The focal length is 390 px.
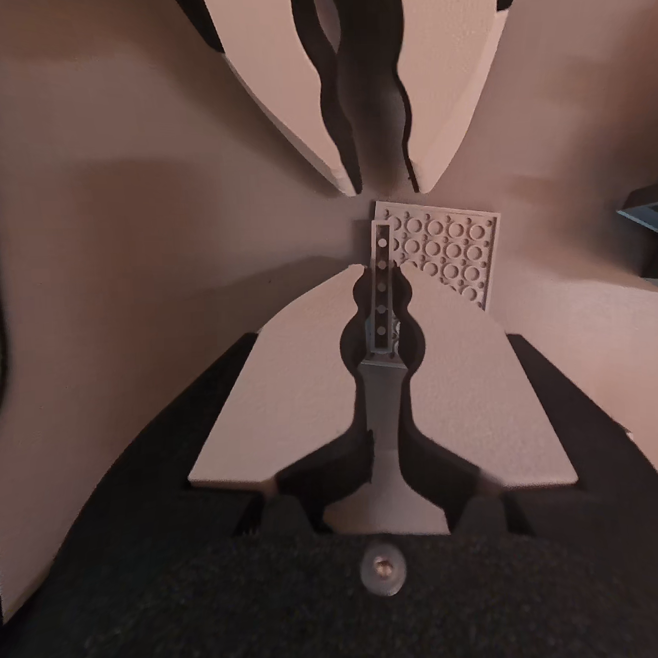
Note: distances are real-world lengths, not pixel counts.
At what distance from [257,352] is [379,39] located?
0.424 feet

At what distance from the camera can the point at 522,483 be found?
0.203 feet

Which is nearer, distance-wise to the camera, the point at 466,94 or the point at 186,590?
the point at 186,590

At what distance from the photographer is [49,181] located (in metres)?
0.172

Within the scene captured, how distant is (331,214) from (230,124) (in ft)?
0.175

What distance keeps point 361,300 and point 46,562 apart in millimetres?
195

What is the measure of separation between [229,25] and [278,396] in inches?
3.49

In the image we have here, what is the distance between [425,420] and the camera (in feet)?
0.241

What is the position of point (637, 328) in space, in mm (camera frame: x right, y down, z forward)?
(123, 0, 140)

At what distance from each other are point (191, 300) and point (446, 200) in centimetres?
11.2

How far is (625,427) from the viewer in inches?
5.50

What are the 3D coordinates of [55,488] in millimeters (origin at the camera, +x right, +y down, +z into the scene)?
(-117, 68, 198)

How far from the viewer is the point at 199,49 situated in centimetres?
15.2

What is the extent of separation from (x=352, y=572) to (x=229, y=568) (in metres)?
0.016

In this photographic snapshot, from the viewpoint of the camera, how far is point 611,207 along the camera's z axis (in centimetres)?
13.4

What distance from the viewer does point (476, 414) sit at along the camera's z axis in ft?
0.241

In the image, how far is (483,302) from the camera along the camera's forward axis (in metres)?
0.147

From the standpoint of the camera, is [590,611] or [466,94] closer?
[590,611]

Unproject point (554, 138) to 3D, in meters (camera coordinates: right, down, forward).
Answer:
(0.087, -0.073, 0.133)

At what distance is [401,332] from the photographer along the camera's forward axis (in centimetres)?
10.4
